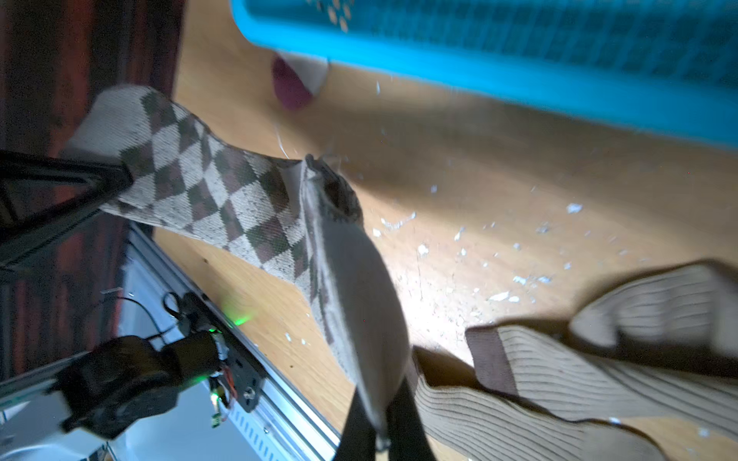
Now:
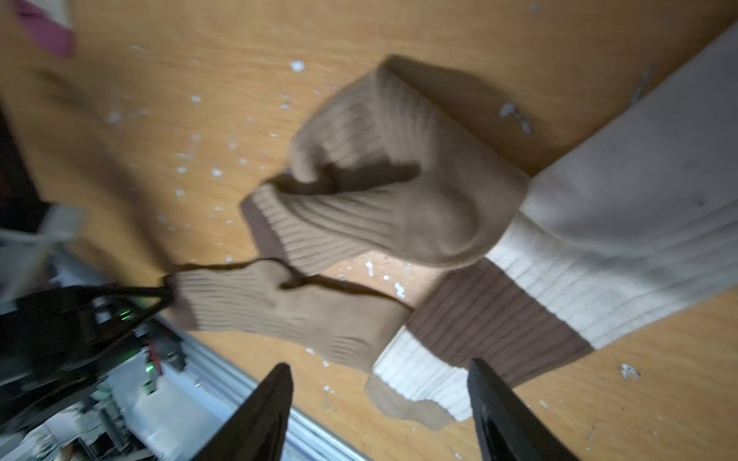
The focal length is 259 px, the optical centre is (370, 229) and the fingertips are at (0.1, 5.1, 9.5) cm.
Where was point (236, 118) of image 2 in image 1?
[478, 218]
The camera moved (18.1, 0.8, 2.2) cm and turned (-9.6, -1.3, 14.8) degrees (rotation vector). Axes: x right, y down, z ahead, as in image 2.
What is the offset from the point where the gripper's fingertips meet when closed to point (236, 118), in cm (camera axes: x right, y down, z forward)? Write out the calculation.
Same point in image 1: (478, 218)
Lens distortion: small
With the camera's turn undone = (478, 218) rotated by (9.6, 1.3, -14.8) degrees = (476, 144)
Shift in x = 476 - 236 = 240 px
Pixels from centre = 476 - 370 = 106 px
Depth = (focal length · move right - pixels from centre · move ahead) / shift = (259 · 18.1 - 106 · 2.2) / 240 = (4687.9 - 233.2) / 240 = 4454.7 / 240 = 18.6 cm
Right of the camera ≈ -9.6 cm
Down from the camera ≈ -7.5 cm
Offset = (right, down, depth) - fingertips = (-9.6, -7.5, 18.6) - (0.1, 5.1, 9.5) = (-9.7, -12.6, 9.1) cm
Would the fingertips close on that exact spot? no
